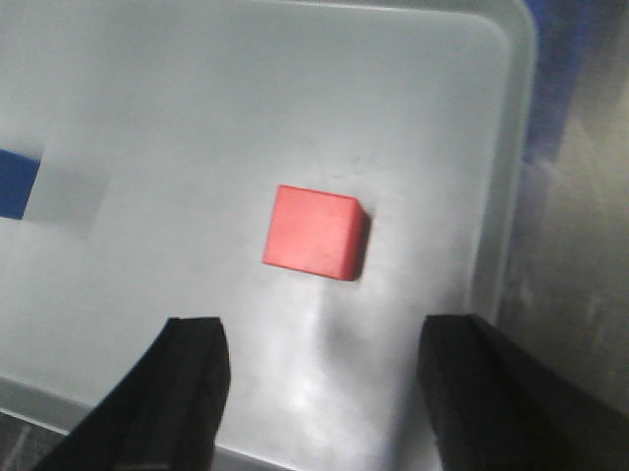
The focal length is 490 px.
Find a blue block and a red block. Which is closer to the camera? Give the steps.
Blue block: pixel (18, 171), depth ~ 27.2 cm
Red block: pixel (315, 231), depth ~ 20.0 cm
Comparison: 20.0 < 27.2
Answer: red block
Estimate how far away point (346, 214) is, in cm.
19.9
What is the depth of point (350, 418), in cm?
22.3
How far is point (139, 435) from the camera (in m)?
0.077
